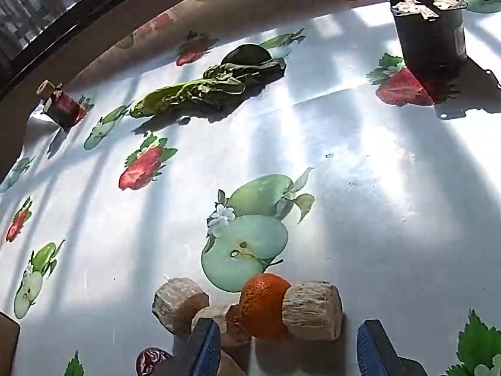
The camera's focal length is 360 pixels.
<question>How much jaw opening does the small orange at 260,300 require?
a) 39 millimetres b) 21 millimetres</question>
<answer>b</answer>
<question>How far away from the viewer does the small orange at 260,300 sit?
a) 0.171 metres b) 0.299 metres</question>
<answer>a</answer>
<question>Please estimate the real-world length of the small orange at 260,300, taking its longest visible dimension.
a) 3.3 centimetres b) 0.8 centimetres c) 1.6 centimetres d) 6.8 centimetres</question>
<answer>a</answer>
